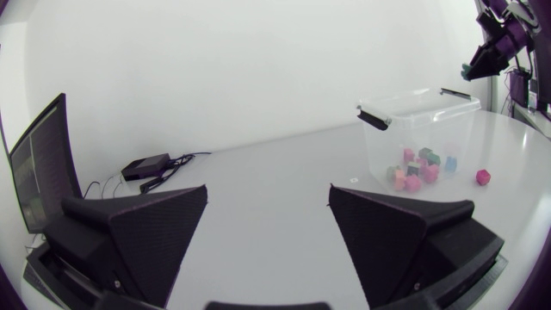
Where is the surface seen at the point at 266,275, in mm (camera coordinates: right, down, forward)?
(-2, 207, 249)

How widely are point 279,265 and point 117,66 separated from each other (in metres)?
1.03

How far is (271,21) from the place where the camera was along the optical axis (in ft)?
2.11

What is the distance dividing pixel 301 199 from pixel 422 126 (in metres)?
0.29

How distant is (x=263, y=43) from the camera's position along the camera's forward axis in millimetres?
675

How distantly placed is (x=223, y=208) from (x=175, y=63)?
24.30 inches

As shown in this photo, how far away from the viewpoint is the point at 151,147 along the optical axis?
837 millimetres

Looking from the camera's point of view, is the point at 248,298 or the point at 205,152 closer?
the point at 248,298

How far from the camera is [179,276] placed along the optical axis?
258 mm

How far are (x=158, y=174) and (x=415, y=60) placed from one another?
1.24 meters

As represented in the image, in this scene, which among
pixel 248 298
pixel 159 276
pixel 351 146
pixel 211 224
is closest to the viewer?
pixel 159 276

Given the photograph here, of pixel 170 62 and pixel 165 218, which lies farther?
pixel 170 62

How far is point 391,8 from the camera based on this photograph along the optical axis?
0.58m

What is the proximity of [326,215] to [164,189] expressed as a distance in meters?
0.53

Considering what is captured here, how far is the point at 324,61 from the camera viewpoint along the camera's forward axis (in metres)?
0.69

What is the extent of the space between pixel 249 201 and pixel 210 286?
0.765ft

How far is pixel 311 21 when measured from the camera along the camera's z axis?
0.64 meters

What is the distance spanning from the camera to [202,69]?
2.338 feet

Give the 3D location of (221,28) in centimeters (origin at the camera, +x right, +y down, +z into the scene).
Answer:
(-17.7, -43.3, 65.5)

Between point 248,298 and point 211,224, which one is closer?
point 248,298

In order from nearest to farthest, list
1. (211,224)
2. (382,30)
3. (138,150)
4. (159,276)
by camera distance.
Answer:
(159,276), (211,224), (382,30), (138,150)

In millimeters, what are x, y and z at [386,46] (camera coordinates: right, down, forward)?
(503, -397, 648)

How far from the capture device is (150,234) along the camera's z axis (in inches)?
2.11
